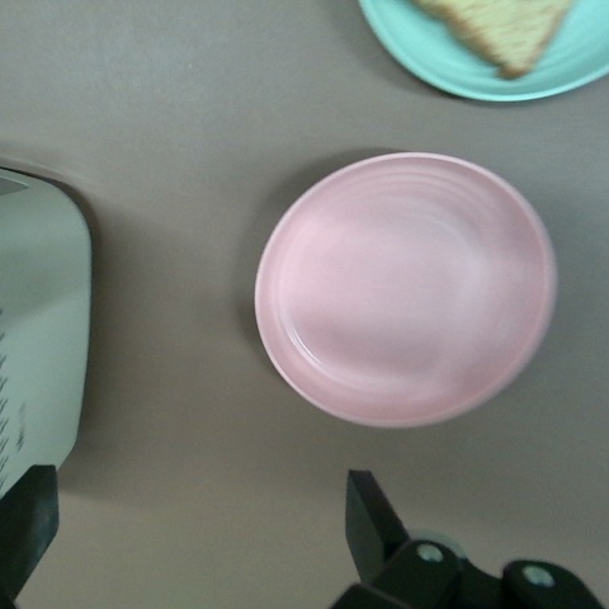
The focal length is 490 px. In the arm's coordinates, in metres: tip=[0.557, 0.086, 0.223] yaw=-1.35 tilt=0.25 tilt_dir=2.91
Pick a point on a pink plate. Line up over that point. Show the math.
Pink plate: pixel (405, 288)
Where the gripper would land: (251, 299)
Gap right in the picture ≈ 0.113 m
Gap up in the picture ≈ 0.010 m
Picture right, in the arm's axes = (cos(yaw), sin(yaw)) = (cos(-1.35), sin(-1.35)) = (0.219, -0.976)
Picture up, in the arm's axes = (-sin(yaw), cos(yaw)) = (0.976, 0.219)
Move = gap right × picture right + gap up × picture up = 0.113 × (0.219, -0.976) + 0.010 × (0.976, 0.219) = (0.035, -0.108) m
New position = tip + move = (0.557, 0.086) + (0.035, -0.108) = (0.592, -0.022) m
Length of the move = √(0.035² + (-0.108)²) = 0.114 m
Already lined up (within 0.02 m)? 0.114 ≥ 0.02, so no
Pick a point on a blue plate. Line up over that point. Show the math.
Blue plate: pixel (594, 41)
Where the gripper would land: (251, 299)
Gap right in the picture ≈ 0.205 m
Gap up in the picture ≈ 0.165 m
Picture right, in the arm's axes = (cos(yaw), sin(yaw)) = (cos(-1.35), sin(-1.35)) = (0.219, -0.976)
Picture up, in the arm's axes = (-sin(yaw), cos(yaw)) = (0.976, 0.219)
Move = gap right × picture right + gap up × picture up = 0.205 × (0.219, -0.976) + 0.165 × (0.976, 0.219) = (0.206, -0.164) m
New position = tip + move = (0.557, 0.086) + (0.206, -0.164) = (0.763, -0.078) m
Length of the move = √(0.206² + (-0.164)²) = 0.263 m
Already lined up (within 0.02 m)? 0.263 ≥ 0.02, so no
